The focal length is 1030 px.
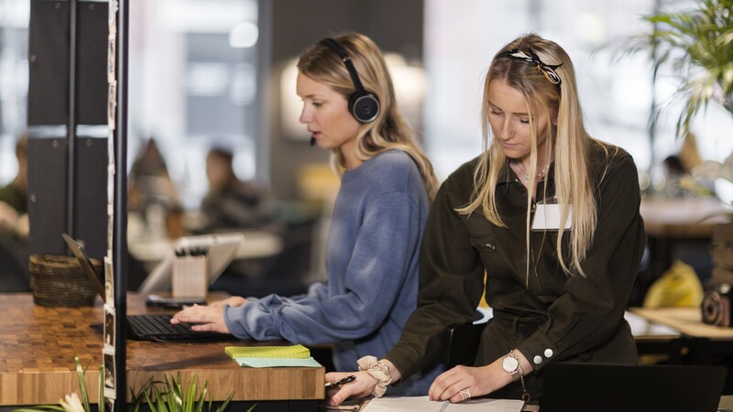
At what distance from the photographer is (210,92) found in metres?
11.8

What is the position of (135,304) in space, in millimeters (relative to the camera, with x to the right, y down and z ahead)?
(-748, 318, 3316)

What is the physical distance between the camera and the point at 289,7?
1103 cm

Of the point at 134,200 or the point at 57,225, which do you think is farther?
the point at 134,200

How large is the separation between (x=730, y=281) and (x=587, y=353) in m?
1.84

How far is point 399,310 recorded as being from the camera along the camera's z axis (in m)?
2.86

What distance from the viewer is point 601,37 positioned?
12.4m

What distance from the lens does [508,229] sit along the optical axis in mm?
2590

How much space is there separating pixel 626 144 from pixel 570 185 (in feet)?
32.2

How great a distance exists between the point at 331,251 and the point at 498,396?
631 mm

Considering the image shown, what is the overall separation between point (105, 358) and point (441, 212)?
3.29ft

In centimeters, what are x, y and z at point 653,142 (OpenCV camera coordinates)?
(313, -69, 1120)

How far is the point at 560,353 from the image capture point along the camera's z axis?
2.43m

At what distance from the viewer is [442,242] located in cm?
268

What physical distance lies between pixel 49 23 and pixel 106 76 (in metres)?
0.26

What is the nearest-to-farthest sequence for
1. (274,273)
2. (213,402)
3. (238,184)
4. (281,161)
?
(213,402), (274,273), (238,184), (281,161)

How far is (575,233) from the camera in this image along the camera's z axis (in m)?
2.44

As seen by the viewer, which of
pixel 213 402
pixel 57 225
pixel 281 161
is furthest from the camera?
pixel 281 161

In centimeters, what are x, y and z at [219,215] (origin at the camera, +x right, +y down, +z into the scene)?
(-117, 8, 816)

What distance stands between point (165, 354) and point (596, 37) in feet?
35.3

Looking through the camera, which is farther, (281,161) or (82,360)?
(281,161)

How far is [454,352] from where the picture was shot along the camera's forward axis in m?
2.62
